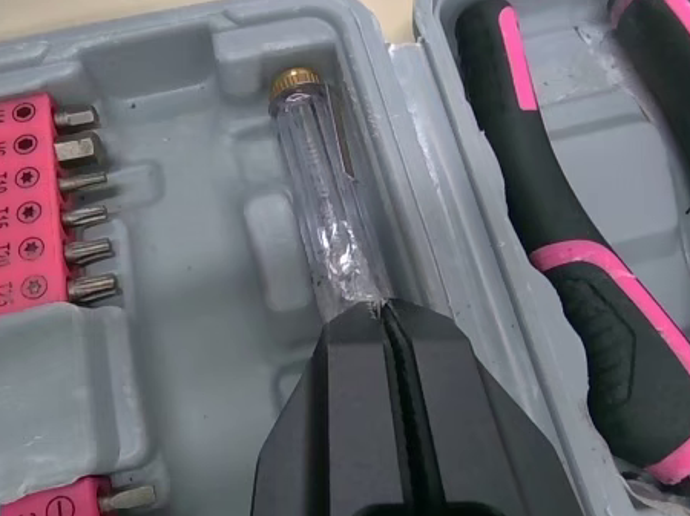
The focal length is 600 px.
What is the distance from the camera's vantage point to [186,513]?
0.104 metres

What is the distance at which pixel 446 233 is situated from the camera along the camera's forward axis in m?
0.114

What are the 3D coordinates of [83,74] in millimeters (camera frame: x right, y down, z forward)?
(-55, -39, 125)

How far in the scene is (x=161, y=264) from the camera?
0.121 metres

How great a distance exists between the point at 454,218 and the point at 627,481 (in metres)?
0.055

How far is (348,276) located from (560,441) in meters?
0.046

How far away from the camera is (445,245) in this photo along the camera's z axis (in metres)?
0.113

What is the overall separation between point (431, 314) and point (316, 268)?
3.0 cm

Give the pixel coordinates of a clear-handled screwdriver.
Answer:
[321, 210]

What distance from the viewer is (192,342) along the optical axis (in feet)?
0.377

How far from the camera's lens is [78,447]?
3.82 inches

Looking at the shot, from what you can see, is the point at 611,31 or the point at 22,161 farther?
the point at 611,31

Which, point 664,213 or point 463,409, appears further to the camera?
point 664,213

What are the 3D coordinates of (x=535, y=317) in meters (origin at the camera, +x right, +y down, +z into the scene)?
(0.034, 0.011, 0.108)

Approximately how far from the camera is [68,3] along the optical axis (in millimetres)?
156

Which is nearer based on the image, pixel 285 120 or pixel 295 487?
pixel 295 487

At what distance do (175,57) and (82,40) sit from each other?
0.063ft

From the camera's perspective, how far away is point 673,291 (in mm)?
121
